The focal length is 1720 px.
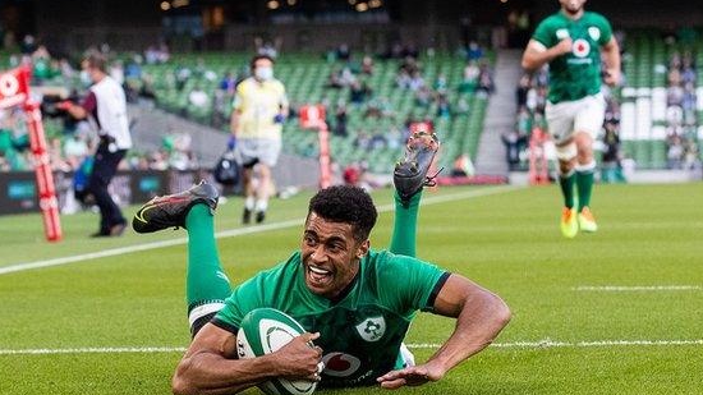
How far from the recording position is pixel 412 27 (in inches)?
2480

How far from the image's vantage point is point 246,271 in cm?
1445

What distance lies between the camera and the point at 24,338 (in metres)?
9.65

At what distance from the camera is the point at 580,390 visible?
6.94 meters

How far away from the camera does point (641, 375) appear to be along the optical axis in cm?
739

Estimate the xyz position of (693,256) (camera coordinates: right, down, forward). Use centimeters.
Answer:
(309, 53, 1561)

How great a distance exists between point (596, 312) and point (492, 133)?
47.8 m

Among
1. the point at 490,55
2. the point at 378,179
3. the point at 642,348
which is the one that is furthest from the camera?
the point at 490,55

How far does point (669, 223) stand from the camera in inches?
881

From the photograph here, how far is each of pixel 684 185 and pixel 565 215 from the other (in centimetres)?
2599

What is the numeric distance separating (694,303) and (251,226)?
12809 mm

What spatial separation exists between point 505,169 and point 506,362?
48.1m

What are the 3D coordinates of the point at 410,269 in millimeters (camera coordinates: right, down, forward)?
(237, 285, 6858)

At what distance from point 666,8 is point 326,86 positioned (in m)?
12.9

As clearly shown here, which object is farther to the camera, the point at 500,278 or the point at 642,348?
the point at 500,278

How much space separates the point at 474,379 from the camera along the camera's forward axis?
24.5 feet

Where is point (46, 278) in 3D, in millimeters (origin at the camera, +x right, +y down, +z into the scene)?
(-2543, 672, 14346)

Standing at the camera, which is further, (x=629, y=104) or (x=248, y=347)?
(x=629, y=104)

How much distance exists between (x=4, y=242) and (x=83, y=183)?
4.80m

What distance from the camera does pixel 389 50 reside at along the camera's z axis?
62.5 meters

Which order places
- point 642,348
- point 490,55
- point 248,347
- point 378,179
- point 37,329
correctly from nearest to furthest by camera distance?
point 248,347 < point 642,348 < point 37,329 < point 378,179 < point 490,55

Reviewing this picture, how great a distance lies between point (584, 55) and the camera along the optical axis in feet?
60.7

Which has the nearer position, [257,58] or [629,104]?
[257,58]
